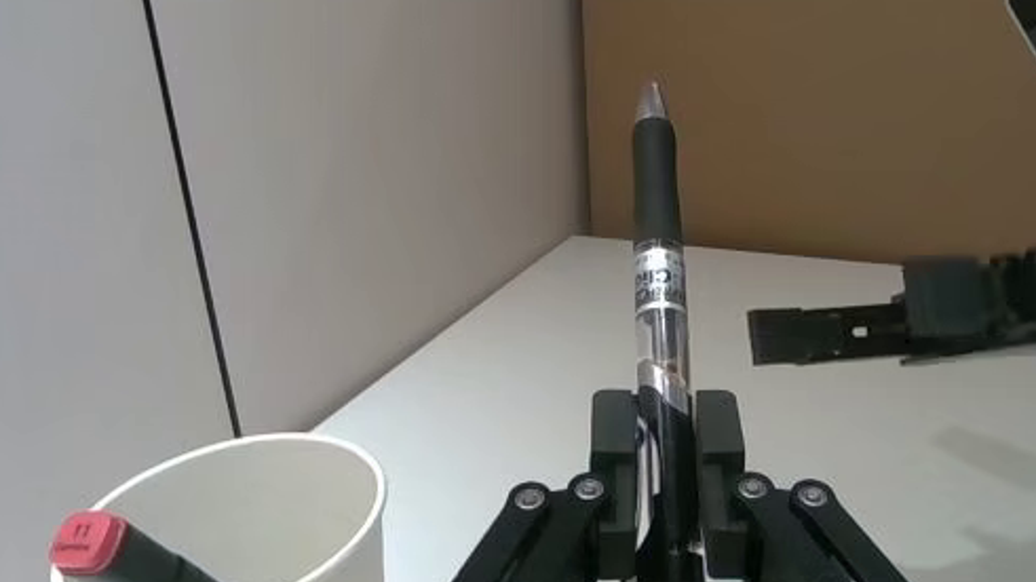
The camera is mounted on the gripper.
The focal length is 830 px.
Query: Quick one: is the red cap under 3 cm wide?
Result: Yes.
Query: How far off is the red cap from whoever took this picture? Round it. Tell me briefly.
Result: 18 cm.
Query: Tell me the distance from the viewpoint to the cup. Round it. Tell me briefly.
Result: Somewhere near 29 cm.
